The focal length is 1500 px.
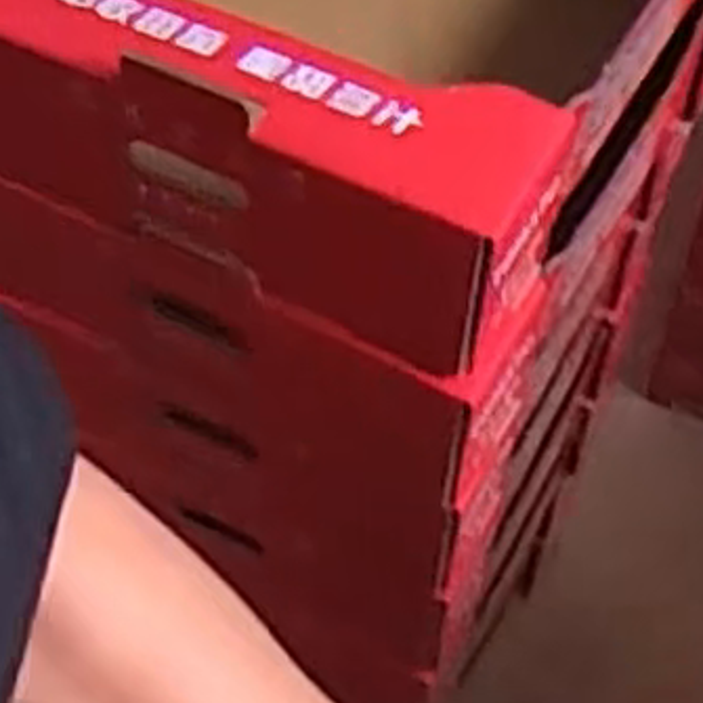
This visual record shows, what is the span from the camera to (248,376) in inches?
30.58

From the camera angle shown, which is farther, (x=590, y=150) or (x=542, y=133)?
(x=590, y=150)

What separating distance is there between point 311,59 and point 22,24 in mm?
136

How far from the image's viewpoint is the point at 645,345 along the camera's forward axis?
1.457 meters

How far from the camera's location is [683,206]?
4.388 feet

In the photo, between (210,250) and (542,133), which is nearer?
(542,133)

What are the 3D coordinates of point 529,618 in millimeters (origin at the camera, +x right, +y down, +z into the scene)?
(192, 289, 1660)

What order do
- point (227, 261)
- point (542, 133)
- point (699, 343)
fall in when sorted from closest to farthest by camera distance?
1. point (542, 133)
2. point (227, 261)
3. point (699, 343)

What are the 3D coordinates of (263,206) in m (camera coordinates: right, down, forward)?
(-0.040, -0.065, 0.669)

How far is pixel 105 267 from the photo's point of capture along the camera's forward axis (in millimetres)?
760

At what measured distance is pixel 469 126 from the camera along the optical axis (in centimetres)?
64.1

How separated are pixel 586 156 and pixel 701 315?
705mm

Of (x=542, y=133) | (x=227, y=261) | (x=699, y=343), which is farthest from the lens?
(x=699, y=343)

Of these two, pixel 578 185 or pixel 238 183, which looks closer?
pixel 238 183

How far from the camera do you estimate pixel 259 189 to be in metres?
0.662

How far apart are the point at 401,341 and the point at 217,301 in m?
0.102

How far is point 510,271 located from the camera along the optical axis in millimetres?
662

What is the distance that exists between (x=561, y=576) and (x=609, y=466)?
0.474 ft

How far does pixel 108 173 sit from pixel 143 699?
0.377 meters

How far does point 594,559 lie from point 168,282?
37.99 inches

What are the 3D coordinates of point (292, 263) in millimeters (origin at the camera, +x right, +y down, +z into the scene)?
(-27, -41, 686)

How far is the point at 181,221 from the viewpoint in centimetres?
70.1

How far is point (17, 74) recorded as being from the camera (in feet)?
2.267
